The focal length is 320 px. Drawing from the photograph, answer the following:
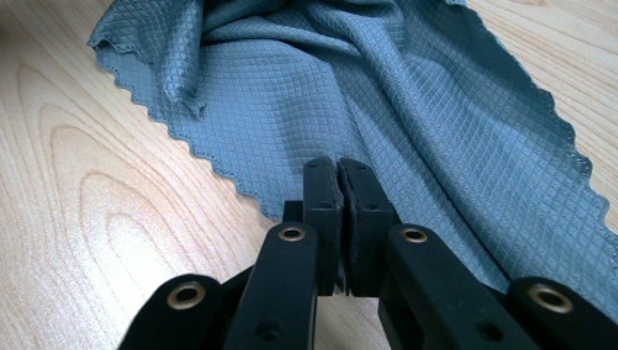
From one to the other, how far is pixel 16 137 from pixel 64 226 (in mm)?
50

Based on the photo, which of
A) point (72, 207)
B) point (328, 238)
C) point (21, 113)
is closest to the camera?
point (328, 238)

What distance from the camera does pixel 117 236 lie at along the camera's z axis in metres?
0.11

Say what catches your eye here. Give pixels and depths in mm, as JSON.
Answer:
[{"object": "flat cloth", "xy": [306, 88], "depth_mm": 116}]

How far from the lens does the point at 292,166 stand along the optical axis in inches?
4.07

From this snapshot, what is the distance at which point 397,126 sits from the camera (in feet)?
0.37

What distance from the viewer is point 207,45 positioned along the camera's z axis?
14.2 centimetres

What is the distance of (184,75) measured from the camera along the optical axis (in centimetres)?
12.1

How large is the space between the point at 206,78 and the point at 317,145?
0.06 metres

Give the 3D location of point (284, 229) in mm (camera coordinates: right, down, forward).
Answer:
(-5, 12, 70)

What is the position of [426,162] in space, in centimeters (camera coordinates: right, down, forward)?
(3.8, -0.4, 10.2)

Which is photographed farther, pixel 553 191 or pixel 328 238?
pixel 553 191

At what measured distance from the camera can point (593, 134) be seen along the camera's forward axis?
0.424ft

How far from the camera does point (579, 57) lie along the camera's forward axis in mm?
150

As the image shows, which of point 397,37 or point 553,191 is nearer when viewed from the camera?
point 553,191

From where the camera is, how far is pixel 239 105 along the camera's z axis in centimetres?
12.2

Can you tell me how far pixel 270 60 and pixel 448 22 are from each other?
0.247 ft

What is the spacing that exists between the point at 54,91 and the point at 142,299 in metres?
0.11
